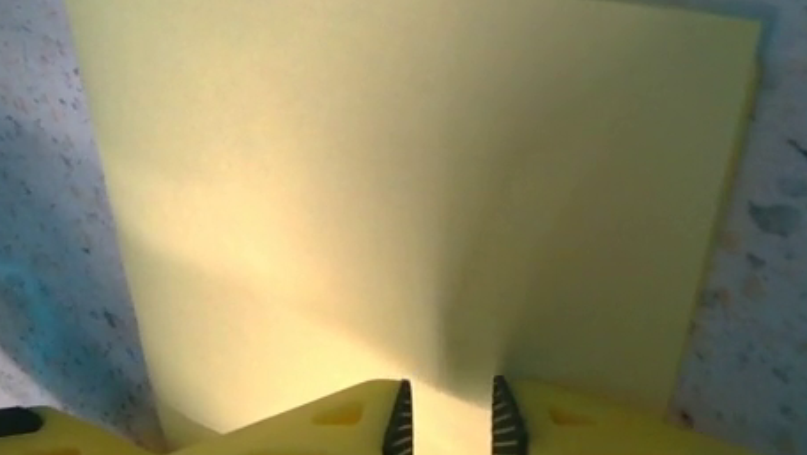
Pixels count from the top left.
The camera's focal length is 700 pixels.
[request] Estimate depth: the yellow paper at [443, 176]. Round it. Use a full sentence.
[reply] From the viewpoint of this photo, the yellow paper is 3 inches away.
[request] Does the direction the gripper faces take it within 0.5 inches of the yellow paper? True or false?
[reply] False
